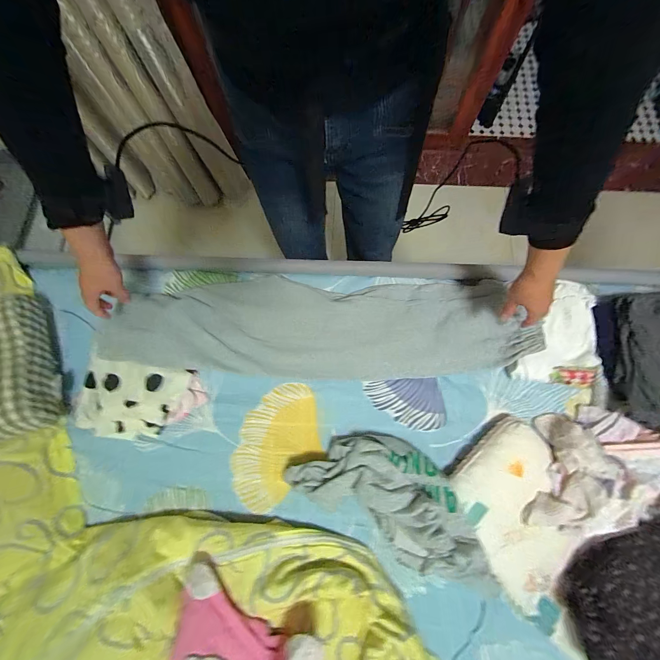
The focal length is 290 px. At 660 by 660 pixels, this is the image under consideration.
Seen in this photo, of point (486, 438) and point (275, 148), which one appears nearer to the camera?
point (275, 148)

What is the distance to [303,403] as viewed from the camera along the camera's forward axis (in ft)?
2.082

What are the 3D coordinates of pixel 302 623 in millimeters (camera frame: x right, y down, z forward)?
(-49, 519, 505)

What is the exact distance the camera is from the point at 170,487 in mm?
606

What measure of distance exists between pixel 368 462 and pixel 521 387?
1.193 ft

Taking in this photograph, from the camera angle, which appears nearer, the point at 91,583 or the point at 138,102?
the point at 91,583

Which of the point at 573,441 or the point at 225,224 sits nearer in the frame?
the point at 573,441

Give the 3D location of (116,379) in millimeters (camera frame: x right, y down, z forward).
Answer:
(-419, 97, 560)

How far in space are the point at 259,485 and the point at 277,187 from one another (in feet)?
1.943

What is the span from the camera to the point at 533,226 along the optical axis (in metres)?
0.394

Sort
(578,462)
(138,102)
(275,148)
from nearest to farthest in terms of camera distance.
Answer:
(275,148) < (578,462) < (138,102)

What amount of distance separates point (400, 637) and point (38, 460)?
0.768 metres

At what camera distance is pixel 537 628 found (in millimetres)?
513

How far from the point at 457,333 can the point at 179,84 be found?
3.428 feet

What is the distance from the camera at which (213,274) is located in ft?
2.292

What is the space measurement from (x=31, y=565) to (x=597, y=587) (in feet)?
3.275

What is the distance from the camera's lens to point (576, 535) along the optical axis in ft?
1.691

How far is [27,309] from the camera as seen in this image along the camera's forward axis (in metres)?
0.589

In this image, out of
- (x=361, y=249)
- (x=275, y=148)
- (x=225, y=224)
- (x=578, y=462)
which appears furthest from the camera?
(x=225, y=224)

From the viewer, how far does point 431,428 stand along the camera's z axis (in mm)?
608

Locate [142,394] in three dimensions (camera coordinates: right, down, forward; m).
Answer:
(-0.363, 0.126, 0.553)

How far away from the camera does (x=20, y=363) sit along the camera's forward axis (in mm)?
544

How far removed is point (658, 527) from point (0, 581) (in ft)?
3.968
